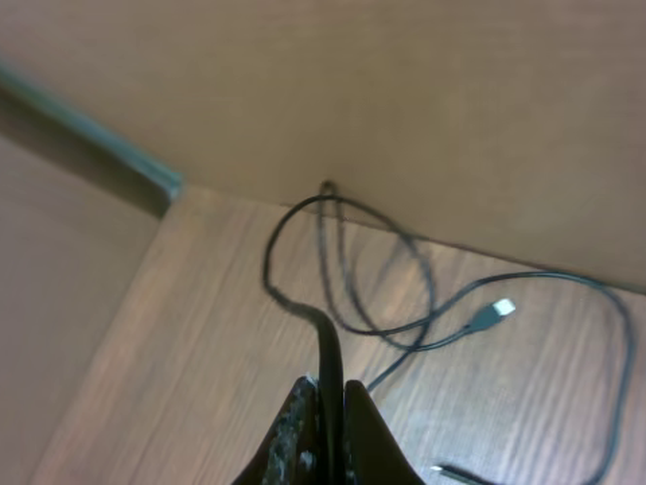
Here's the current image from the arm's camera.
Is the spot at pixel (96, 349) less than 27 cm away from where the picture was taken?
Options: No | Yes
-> No
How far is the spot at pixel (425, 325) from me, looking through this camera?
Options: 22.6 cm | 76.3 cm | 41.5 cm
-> 41.5 cm
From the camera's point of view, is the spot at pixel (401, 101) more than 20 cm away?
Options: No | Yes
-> Yes
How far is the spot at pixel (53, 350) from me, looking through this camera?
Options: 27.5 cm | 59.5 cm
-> 59.5 cm
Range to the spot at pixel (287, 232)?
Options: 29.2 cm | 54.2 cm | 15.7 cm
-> 54.2 cm
